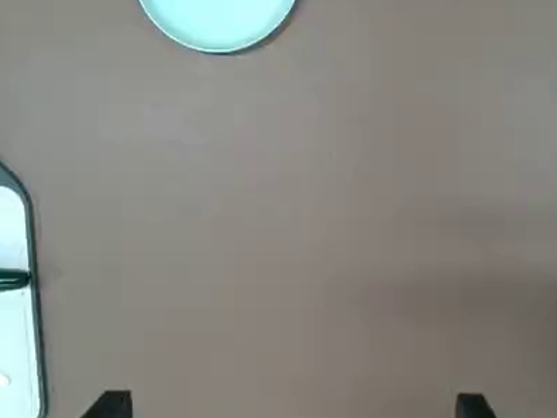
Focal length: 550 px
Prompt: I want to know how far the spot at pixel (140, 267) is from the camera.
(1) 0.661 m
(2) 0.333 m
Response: 1

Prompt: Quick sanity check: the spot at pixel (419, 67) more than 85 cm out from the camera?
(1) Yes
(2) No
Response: 2

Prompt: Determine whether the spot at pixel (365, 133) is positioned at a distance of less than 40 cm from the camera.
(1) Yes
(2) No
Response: 2

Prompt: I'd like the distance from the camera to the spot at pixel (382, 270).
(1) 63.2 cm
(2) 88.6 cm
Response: 1

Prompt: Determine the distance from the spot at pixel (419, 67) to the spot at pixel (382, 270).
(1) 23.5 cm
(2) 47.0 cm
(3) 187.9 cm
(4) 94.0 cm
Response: 1

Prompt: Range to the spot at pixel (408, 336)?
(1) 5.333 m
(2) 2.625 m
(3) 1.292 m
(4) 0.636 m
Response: 4

